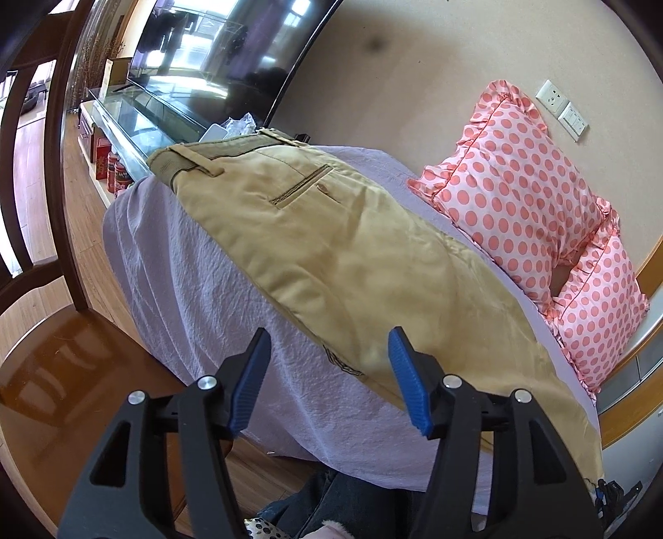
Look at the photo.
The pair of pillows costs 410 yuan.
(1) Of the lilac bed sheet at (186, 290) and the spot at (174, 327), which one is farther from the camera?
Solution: The spot at (174, 327), I'd say.
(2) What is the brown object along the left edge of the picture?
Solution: It is a wooden chair with a slatted back.
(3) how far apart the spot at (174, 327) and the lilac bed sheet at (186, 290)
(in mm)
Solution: Around 61 mm.
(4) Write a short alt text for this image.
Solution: Gripper jaws in front of khaki trousers spread on a lilac cover, beside dotted pillows.
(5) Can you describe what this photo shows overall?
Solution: A pair of khaki trousers is laid out on a surface covered with a pale purple cloth, with two black gripper jaws reaching in from the bottom. Two frilled pillows with pink dots lean against the wall on the right. A wooden chair stands on the left, and a large dark screen is at the top.
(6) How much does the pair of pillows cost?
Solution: 410 yuan
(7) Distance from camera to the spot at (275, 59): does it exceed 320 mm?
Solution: yes
